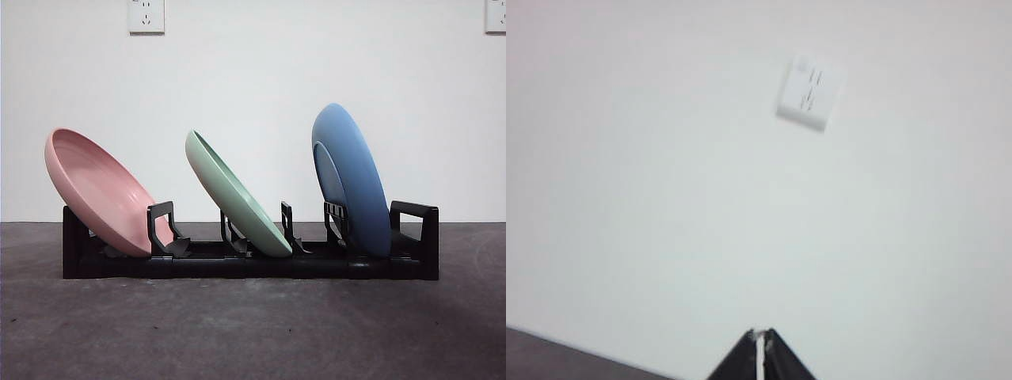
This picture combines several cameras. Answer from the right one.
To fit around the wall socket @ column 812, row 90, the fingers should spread 85 mm.
